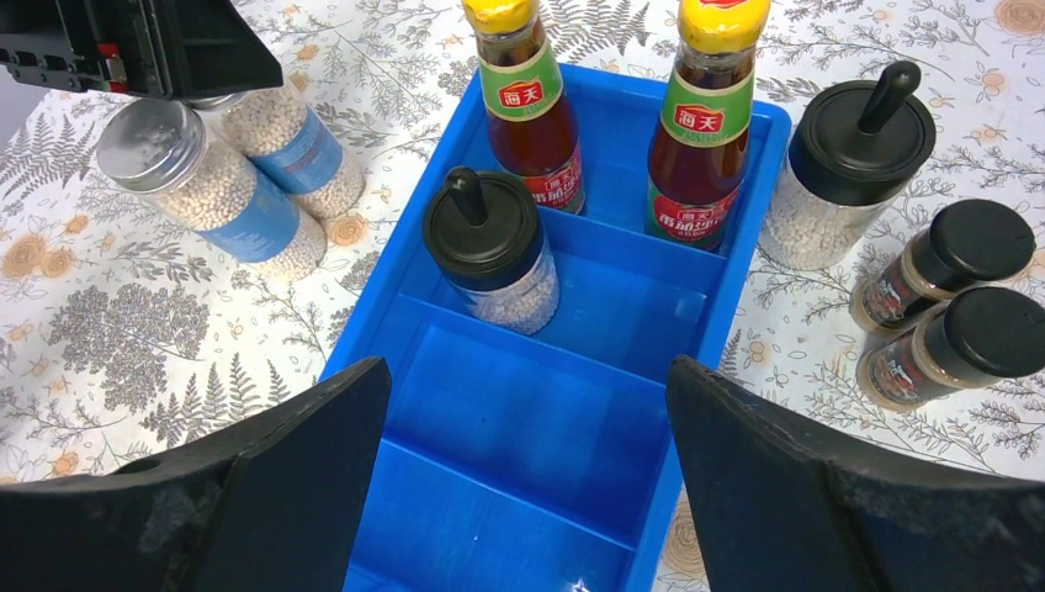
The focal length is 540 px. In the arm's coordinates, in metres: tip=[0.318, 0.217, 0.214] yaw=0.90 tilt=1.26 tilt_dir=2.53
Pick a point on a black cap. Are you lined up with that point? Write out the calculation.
Black cap: pixel (865, 136)
Where the gripper would land if it went straight down: (587, 447)
Error right in the image ≈ 0.153 m
Error up in the image ≈ 0.133 m
Image right, in the arm's axes = (cos(yaw), sin(yaw)) = (cos(0.90), sin(0.90)) = (0.622, 0.783)
Image up, in the arm's axes = (-sin(yaw), cos(yaw)) = (-0.783, 0.622)
Move = error right × image right + error up × image up = 0.153 × (0.622, 0.783) + 0.133 × (-0.783, 0.622) = (-0.009, 0.203) m
Goal = tip + move = (0.318, 0.217) + (-0.009, 0.203) = (0.309, 0.420) m
Length of the move = √((-0.009)² + 0.203²) = 0.203 m
Lined up (within 0.02 m)? 0.203 ≥ 0.02, so no
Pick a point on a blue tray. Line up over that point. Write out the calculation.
Blue tray: pixel (524, 496)
Where the gripper would land if it went straight down: (587, 447)
Error right in the image ≈ -0.034 m
Error up in the image ≈ -0.030 m
Image right, in the arm's axes = (cos(yaw), sin(yaw)) = (cos(0.90), sin(0.90)) = (0.622, 0.783)
Image up, in the arm's axes = (-sin(yaw), cos(yaw)) = (-0.783, 0.622)
Move = error right × image right + error up × image up = -0.034 × (0.622, 0.783) + (-0.030) × (-0.783, 0.622) = (0.002, -0.045) m
Goal = tip + move = (0.318, 0.217) + (0.002, -0.045) = (0.320, 0.172) m
Length of the move = √(0.002² + (-0.045)²) = 0.045 m
Lined up already (within 0.02 m)? 0.045 ≥ 0.02, so no
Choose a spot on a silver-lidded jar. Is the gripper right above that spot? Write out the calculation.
Silver-lidded jar: pixel (168, 160)
Where the gripper would land if it went straight down: (587, 447)
Error right in the image ≈ -0.209 m
Error up in the image ≈ 0.139 m
Image right, in the arm's axes = (cos(yaw), sin(yaw)) = (cos(0.90), sin(0.90)) = (0.622, 0.783)
Image up, in the arm's axes = (-sin(yaw), cos(yaw)) = (-0.783, 0.622)
Move = error right × image right + error up × image up = -0.209 × (0.622, 0.783) + 0.139 × (-0.783, 0.622) = (-0.239, -0.077) m
Goal = tip + move = (0.318, 0.217) + (-0.239, -0.077) = (0.079, 0.140) m
Length of the move = √((-0.239)² + (-0.077)²) = 0.251 m
Lined up (within 0.02 m)? 0.251 ≥ 0.02, so no
